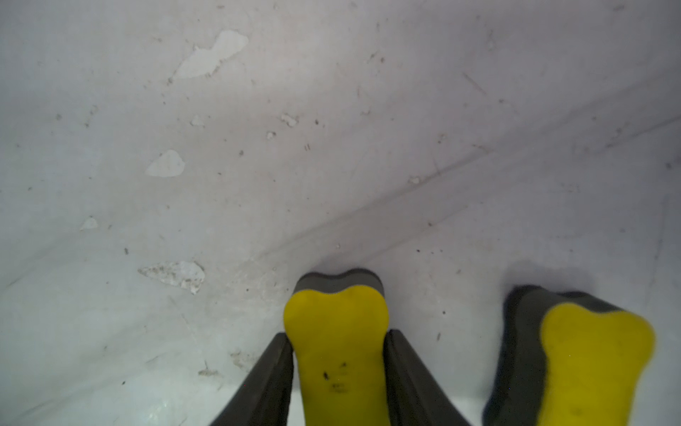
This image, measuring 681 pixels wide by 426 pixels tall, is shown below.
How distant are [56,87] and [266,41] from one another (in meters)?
0.098

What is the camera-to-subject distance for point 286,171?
0.341ft

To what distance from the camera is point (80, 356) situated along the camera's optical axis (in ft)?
0.388

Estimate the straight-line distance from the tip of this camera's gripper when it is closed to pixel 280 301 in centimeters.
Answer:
3.2

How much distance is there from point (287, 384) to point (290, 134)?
0.302ft

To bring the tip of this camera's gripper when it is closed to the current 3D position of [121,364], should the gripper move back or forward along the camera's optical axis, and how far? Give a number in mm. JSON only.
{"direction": "forward", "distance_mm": 22}

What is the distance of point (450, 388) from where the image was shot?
0.108 meters

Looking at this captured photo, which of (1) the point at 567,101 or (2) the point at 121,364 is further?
(2) the point at 121,364

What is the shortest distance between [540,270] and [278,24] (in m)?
0.147

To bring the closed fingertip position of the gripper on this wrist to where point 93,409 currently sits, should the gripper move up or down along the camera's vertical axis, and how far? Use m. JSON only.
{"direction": "down", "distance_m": 0.044}

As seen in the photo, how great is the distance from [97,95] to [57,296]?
0.092 m

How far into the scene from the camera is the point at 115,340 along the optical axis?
11.6cm

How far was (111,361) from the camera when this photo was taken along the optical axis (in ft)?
0.384

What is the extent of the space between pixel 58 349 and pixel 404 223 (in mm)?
179

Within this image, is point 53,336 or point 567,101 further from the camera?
point 53,336

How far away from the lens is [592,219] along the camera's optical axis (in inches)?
3.94

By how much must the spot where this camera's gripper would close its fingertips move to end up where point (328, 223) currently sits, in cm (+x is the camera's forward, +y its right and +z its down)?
(0.9, -0.4, -4.5)

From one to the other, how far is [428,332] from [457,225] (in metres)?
0.046

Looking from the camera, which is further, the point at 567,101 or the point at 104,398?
the point at 104,398

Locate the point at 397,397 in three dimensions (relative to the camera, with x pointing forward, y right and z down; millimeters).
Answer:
(78, 20, 57)

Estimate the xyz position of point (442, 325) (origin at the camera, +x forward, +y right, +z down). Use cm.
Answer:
(10.6, 4.7, 4.8)

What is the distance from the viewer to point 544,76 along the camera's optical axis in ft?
0.314

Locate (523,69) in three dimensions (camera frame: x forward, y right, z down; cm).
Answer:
(9.6, 7.6, -5.2)

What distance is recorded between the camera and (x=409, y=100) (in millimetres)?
99

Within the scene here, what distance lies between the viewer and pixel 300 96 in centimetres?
10.1
